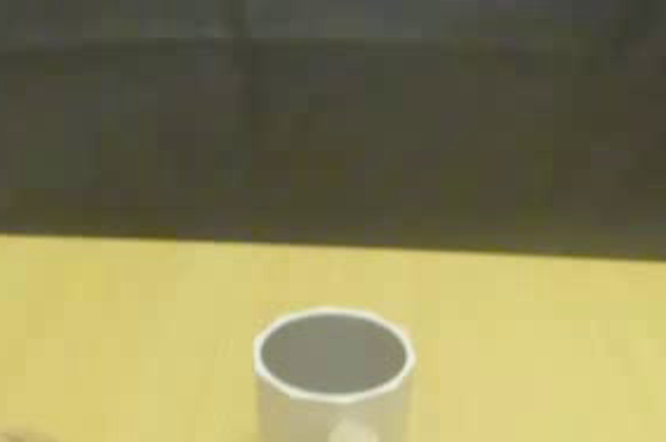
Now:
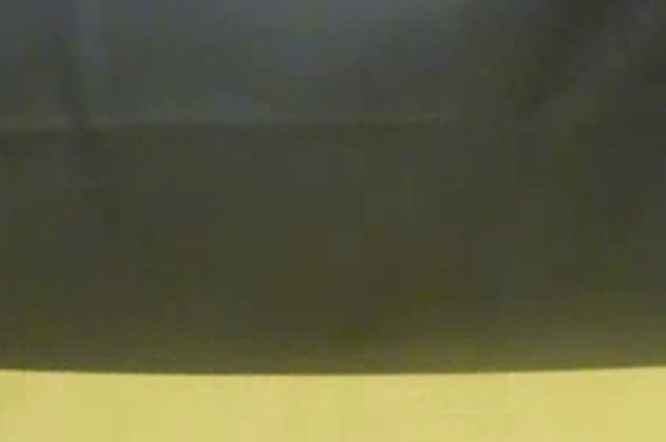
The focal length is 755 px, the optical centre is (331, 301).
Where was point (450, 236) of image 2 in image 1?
[548, 150]
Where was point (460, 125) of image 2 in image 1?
[563, 59]
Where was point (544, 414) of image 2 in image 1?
[628, 293]
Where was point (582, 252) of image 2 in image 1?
[654, 172]
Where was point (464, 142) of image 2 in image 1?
[566, 72]
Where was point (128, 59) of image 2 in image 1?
out of view
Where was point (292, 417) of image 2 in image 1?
[426, 283]
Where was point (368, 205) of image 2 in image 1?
[483, 120]
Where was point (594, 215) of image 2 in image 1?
out of view
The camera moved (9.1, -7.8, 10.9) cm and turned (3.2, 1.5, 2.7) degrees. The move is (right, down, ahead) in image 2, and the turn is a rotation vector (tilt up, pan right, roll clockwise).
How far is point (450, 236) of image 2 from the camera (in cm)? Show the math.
Match in image 1: (548, 150)
Lens distortion: too large to triangulate
Estimated depth ≈ 61.9 cm
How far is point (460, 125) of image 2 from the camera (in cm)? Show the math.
Match in image 1: (563, 59)
Lens distortion: too large to triangulate
Estimated depth ≈ 57.0 cm
